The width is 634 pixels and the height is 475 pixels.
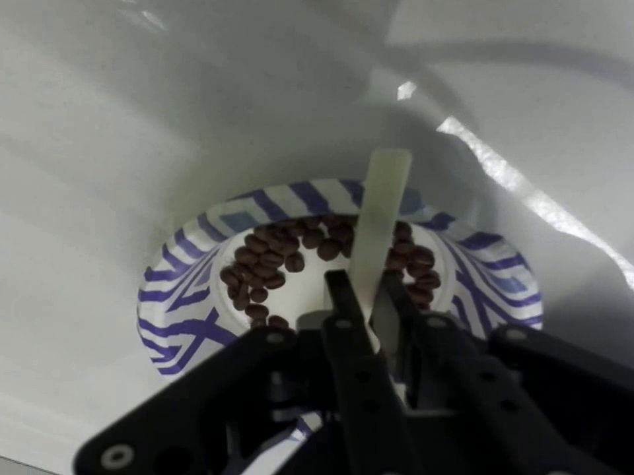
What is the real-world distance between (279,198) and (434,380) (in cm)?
6.6

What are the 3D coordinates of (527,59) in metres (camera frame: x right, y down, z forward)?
(0.063, -0.054, 0.152)

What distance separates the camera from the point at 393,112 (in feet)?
0.532

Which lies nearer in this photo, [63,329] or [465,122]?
[465,122]

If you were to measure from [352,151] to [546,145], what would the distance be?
0.065 m

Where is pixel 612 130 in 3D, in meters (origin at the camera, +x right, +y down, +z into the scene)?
(0.096, -0.035, 0.167)

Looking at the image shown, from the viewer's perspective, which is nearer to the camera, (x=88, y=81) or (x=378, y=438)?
(x=378, y=438)

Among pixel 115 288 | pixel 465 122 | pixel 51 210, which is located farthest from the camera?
pixel 115 288

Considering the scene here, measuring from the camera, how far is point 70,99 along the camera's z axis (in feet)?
0.518

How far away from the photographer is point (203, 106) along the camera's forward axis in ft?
0.525

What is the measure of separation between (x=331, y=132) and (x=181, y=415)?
4.24 inches

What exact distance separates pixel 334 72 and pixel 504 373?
0.329 ft

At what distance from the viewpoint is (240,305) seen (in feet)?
0.714

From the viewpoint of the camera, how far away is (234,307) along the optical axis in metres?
0.219

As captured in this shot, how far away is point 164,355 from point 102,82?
10.6 cm

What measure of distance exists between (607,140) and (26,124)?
0.199 metres

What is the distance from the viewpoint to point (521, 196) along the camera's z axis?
0.184 m

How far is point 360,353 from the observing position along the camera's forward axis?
0.110m

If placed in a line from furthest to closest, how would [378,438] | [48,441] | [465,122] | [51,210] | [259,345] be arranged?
1. [48,441]
2. [51,210]
3. [465,122]
4. [259,345]
5. [378,438]

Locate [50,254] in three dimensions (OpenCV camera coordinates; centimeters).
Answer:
(-11.7, 0.7, 20.4)

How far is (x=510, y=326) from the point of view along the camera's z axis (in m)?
0.127

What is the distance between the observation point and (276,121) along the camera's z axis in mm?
164

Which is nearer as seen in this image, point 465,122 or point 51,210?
point 465,122
